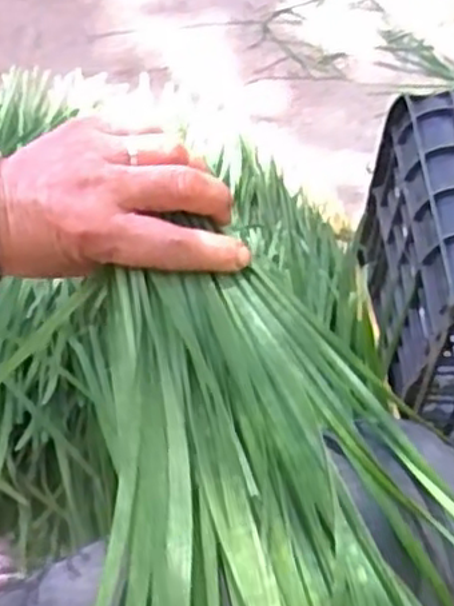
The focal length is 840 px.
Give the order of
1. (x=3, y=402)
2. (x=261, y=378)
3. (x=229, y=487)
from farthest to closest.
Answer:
(x=3, y=402) > (x=261, y=378) > (x=229, y=487)

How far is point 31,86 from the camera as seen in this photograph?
2.934ft

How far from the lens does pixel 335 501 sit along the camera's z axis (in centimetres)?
37.8

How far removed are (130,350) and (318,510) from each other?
0.117 m

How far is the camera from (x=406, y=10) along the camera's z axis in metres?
1.463

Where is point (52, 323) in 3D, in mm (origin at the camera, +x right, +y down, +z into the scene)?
(-157, 19, 770)

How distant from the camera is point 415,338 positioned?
69.4cm

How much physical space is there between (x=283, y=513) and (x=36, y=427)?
16.30 inches

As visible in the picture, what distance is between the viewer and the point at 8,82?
889mm

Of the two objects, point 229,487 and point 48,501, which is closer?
point 229,487

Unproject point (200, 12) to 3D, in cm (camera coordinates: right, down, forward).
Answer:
(-4.3, -49.3, 143.4)

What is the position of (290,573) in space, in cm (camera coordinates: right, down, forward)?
(2.8, 11.7, 36.3)

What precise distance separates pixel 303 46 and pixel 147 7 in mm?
274

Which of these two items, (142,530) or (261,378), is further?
(261,378)

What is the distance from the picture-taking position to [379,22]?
4.744ft

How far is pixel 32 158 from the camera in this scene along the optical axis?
42.4cm

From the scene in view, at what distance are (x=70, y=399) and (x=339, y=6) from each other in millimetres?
995

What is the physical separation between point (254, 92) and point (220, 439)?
1.013 meters

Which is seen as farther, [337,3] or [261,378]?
[337,3]

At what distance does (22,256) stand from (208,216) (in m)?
0.095

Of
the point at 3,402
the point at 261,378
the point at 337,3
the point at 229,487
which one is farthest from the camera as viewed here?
the point at 337,3

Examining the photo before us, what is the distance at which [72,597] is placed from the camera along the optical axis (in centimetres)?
38.2

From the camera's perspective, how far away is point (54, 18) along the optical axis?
136.6cm
